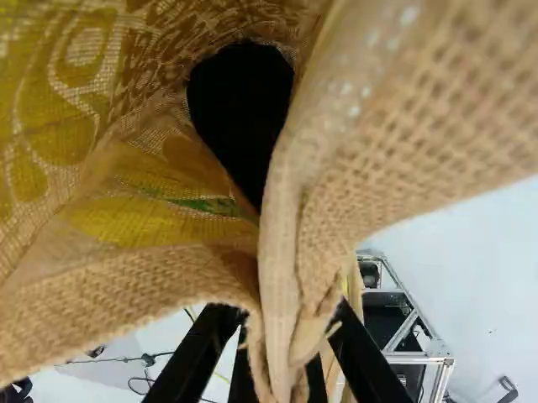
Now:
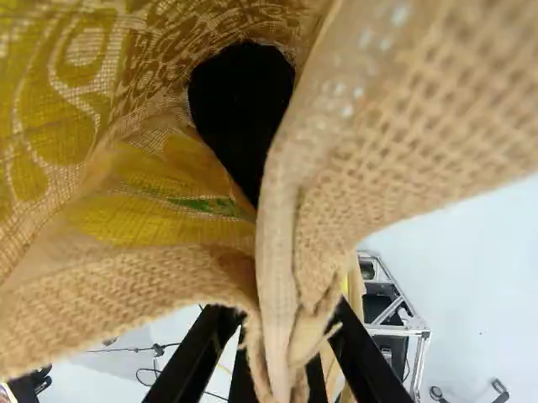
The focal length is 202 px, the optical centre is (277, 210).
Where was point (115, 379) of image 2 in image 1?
[107, 389]
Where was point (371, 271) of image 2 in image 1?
[376, 275]
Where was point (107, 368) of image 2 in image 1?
[97, 378]
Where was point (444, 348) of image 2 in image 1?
[451, 349]
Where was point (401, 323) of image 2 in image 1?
[419, 348]
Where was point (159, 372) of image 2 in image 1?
[151, 380]
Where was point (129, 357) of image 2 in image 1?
[118, 367]
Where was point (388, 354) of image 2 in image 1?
[403, 380]
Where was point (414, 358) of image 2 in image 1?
[432, 384]
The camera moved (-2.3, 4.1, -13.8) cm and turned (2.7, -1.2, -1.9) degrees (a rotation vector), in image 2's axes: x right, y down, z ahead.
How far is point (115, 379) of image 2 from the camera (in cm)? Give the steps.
Match in image 1: (107, 389)
Lens distortion: too large to triangulate
Estimated depth: about 177.8 cm
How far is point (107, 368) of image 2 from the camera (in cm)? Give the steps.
Match in image 1: (97, 378)
Lens distortion: too large to triangulate
Estimated depth: about 175.7 cm
